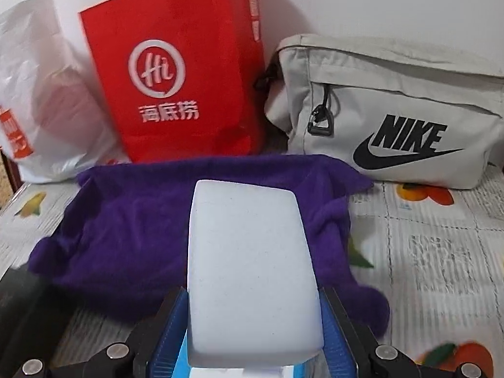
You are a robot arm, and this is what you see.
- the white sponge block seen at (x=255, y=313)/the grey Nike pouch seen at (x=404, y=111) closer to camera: the white sponge block
